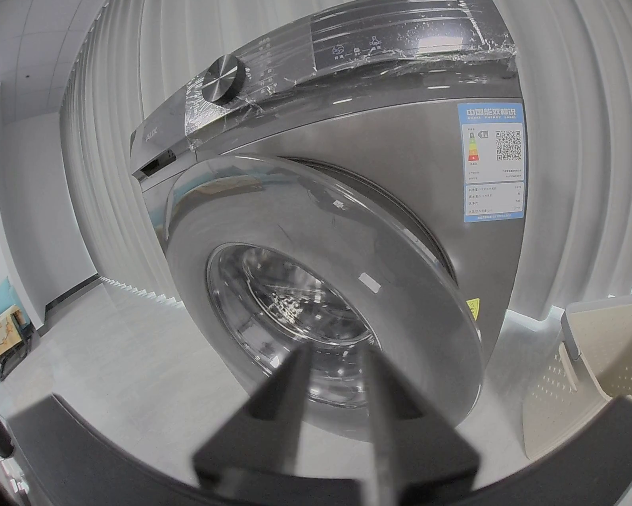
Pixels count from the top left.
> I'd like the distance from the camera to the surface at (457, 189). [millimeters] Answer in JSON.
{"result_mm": 157}
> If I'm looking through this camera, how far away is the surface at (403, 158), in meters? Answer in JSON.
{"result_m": 0.163}
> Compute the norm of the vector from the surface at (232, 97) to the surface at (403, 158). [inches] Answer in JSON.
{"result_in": 7.5}
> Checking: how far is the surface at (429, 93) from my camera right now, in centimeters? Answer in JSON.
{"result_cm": 12.9}
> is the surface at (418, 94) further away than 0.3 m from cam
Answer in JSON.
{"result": false}
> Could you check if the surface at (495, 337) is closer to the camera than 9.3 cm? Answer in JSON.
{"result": false}
